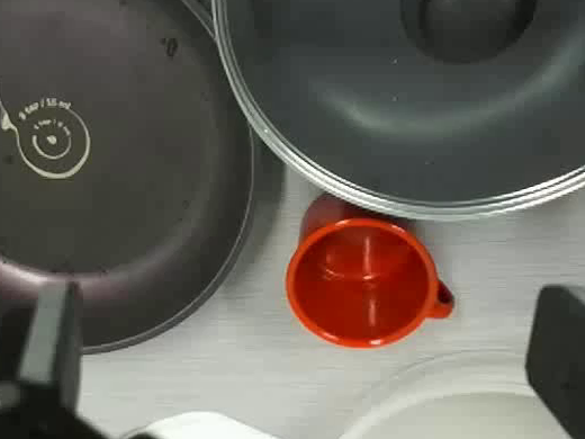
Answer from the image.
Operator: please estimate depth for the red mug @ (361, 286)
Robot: The red mug @ (361, 286) is at a depth of 61.8 cm.
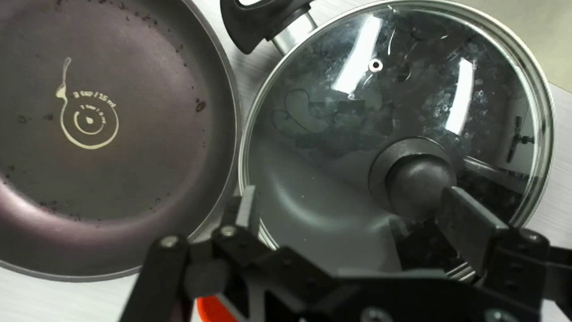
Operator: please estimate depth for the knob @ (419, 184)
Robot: The knob @ (419, 184) is at a depth of 21.5 cm.
